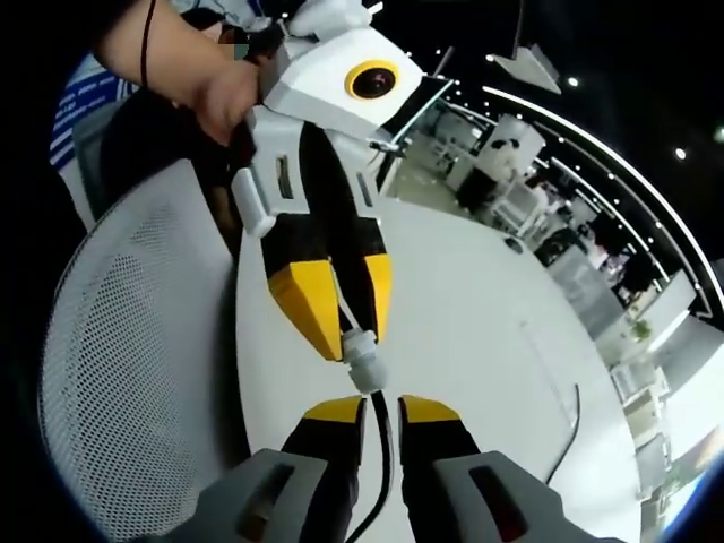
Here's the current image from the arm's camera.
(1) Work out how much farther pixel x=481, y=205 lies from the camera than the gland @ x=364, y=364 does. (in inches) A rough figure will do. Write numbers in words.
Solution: One hundred twenty-four inches
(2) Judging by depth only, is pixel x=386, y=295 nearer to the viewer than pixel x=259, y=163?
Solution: No
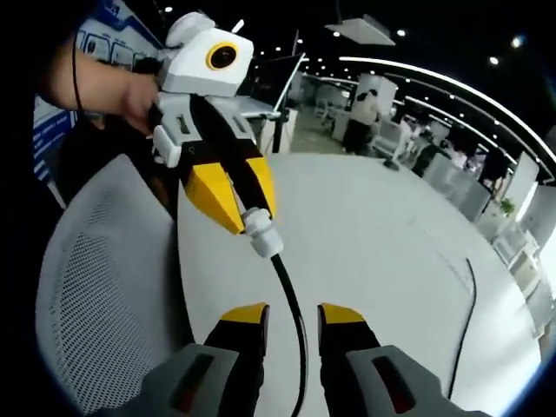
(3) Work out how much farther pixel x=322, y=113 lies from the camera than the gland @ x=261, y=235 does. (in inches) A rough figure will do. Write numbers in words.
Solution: One hundred sixty-six inches
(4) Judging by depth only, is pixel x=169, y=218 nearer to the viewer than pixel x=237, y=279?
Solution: No
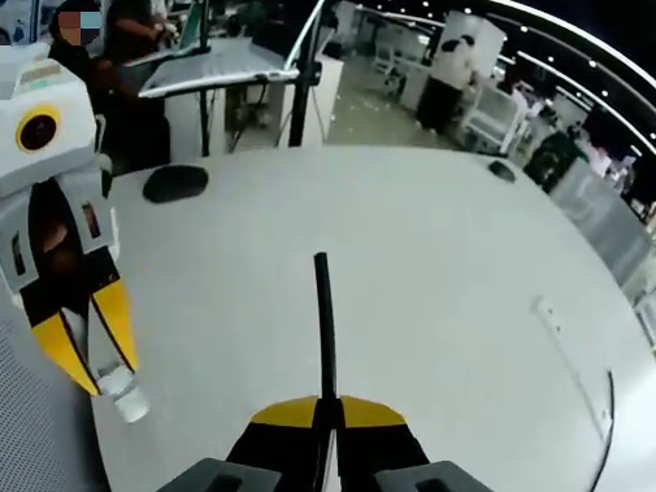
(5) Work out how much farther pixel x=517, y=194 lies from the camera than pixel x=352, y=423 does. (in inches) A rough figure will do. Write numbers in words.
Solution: Twenty-three inches
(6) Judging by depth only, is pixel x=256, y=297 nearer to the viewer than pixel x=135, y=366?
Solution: No
